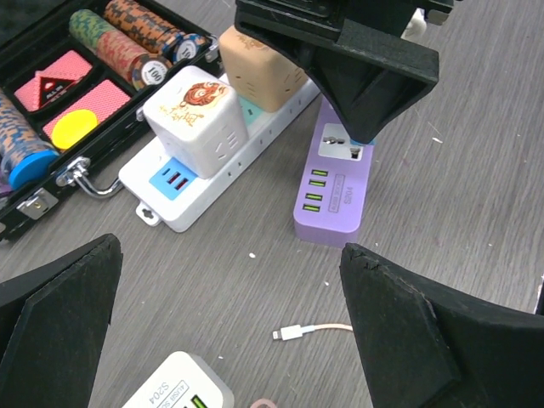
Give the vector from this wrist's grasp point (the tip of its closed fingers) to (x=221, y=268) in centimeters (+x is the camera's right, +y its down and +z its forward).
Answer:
(-2.5, 3.3, 14.8)

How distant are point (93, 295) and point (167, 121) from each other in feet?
0.554

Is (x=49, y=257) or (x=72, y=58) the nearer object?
(x=49, y=257)

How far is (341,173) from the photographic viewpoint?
0.288m

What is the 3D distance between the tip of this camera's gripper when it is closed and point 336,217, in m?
0.138

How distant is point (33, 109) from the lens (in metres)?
0.390

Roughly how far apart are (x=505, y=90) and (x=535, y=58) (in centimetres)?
4.8

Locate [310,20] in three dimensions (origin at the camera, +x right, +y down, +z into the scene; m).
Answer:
(0.017, -0.082, 0.165)

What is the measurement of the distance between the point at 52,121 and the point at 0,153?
60mm

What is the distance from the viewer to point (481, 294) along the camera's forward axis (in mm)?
266

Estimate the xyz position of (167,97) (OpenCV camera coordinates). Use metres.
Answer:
(-0.078, -0.079, 0.267)

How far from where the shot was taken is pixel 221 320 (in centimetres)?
27.6

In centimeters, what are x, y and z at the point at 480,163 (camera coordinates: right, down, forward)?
(16.8, -3.3, 31.3)

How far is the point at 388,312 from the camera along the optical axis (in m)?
0.106

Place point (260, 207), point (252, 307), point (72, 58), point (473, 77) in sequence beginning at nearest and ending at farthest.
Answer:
point (252, 307), point (260, 207), point (473, 77), point (72, 58)

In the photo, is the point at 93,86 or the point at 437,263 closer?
the point at 437,263

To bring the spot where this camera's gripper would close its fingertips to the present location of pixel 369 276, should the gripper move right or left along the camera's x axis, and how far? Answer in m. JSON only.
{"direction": "right", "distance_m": 0.048}

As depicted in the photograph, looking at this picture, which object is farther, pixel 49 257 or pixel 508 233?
pixel 49 257

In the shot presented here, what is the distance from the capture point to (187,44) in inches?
15.10

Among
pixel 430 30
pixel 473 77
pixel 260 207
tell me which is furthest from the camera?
pixel 430 30

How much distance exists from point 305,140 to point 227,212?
9.9 centimetres

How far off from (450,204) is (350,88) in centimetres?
14.5

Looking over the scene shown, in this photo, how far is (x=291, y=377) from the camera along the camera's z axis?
25.3 cm

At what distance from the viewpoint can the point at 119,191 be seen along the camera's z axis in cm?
34.3

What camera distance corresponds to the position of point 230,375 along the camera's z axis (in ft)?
0.846

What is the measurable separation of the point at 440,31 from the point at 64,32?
43.2cm

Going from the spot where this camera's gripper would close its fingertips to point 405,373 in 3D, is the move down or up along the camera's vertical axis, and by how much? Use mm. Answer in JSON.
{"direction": "down", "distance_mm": 24}
